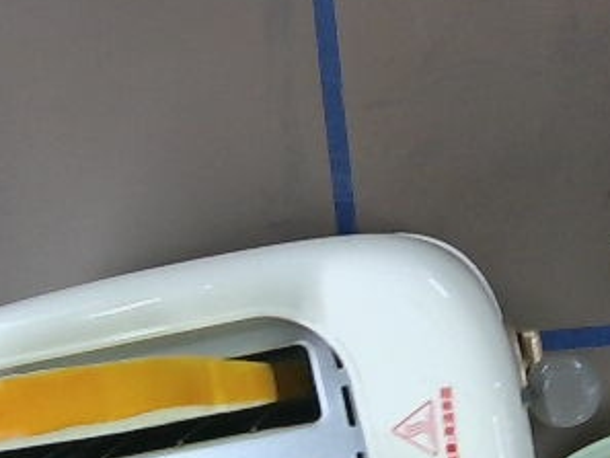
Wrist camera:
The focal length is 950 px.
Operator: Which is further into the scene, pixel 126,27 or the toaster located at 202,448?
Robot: Pixel 126,27 is the farther one.
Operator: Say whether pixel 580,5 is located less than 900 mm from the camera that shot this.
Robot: yes
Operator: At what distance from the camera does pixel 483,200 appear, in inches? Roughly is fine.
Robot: Roughly 18 in from the viewpoint.
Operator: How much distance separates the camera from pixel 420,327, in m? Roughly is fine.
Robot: About 0.29 m.
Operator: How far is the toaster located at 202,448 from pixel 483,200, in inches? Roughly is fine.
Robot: About 8 in apart.
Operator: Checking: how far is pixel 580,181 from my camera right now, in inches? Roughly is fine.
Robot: 17 in from the camera.
